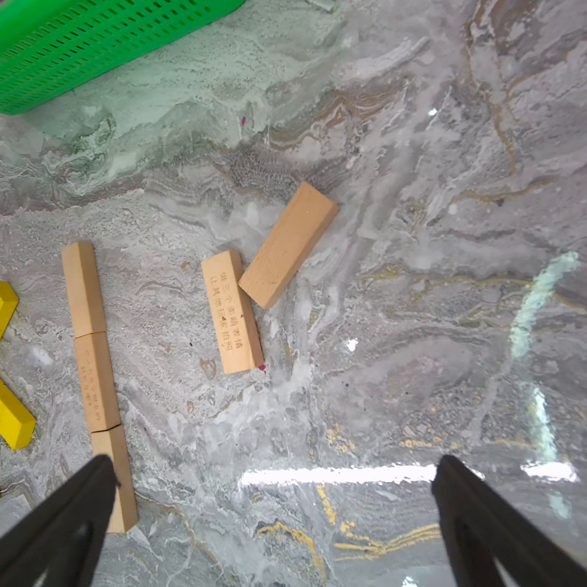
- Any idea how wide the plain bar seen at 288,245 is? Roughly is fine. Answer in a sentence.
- The breadth of the plain bar seen at 288,245 is about 0.03 m.
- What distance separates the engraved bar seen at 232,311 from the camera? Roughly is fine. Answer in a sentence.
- In camera coordinates, the engraved bar seen at 232,311 has a depth of 0.22 m.
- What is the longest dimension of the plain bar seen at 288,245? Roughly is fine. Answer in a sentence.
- The actual length of the plain bar seen at 288,245 is close to 0.07 m.
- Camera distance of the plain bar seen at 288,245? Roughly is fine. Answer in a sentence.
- The depth at the plain bar seen at 288,245 is 0.20 m.
